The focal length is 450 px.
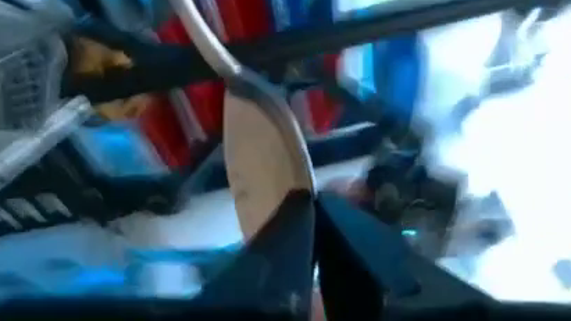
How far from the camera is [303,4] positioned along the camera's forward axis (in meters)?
2.260

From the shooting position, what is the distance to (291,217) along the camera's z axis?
0.089 meters

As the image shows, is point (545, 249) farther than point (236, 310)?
Yes

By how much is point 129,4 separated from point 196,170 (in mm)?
412

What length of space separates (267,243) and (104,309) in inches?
1.70

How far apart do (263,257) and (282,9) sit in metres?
2.304

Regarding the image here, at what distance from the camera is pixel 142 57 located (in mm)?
511

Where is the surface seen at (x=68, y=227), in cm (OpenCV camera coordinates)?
(-34.1, 10.5, 69.4)

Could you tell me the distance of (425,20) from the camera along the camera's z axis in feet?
1.766

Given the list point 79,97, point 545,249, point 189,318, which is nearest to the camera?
point 189,318

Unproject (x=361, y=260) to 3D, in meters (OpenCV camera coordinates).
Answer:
(0.012, 0.015, 0.071)

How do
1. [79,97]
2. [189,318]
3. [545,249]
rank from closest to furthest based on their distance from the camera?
[189,318] < [79,97] < [545,249]

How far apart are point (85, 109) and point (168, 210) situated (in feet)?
0.763

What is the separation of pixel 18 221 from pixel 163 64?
35.0cm

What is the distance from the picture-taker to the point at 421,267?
69mm

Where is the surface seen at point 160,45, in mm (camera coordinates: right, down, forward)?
(-146, -134, 509)

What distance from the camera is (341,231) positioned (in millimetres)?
82

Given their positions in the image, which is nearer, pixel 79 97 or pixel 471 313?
pixel 471 313

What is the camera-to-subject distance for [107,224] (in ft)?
2.351

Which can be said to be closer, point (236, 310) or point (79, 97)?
point (236, 310)

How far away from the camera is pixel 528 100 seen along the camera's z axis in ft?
9.008

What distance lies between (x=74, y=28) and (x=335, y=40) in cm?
29.8

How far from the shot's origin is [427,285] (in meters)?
0.063
